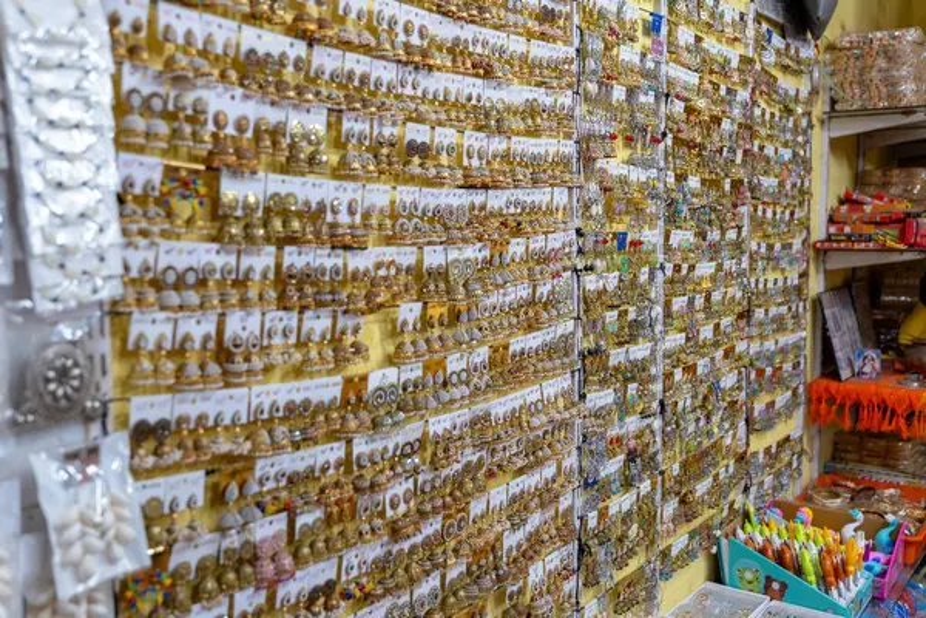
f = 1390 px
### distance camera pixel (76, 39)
122 cm

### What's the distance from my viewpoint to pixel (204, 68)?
134 cm

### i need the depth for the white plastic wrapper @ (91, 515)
124 cm

